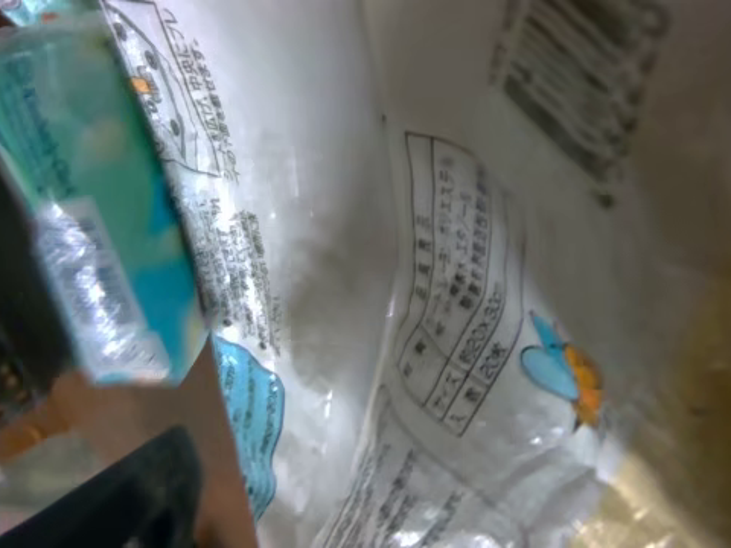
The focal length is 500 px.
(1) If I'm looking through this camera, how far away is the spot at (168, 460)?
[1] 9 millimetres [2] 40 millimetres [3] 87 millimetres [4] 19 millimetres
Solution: [3]
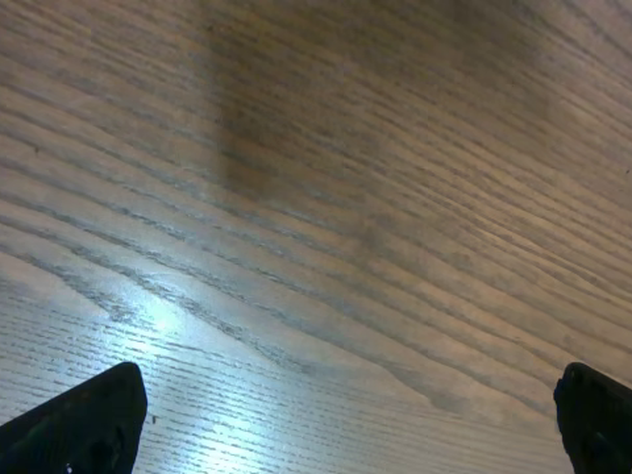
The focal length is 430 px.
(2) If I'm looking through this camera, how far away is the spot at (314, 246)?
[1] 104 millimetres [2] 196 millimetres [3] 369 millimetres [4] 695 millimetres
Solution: [2]
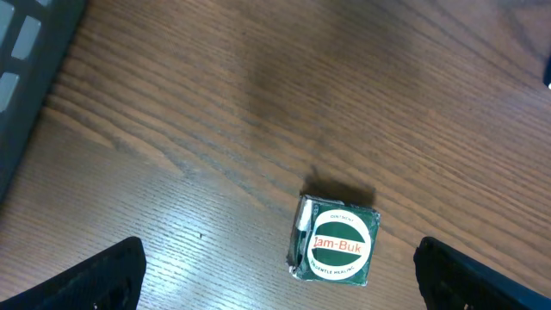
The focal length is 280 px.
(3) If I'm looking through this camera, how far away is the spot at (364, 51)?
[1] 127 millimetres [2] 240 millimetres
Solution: [2]
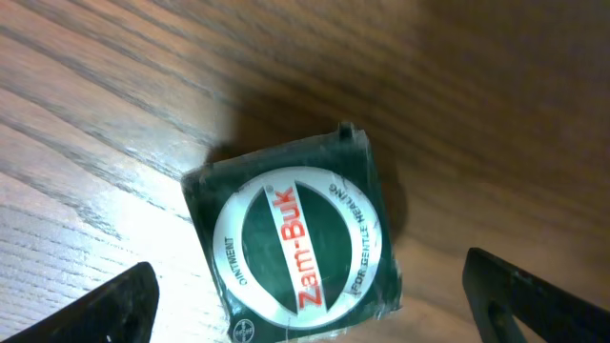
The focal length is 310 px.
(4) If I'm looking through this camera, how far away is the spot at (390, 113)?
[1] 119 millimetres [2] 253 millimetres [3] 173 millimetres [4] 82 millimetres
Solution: [1]
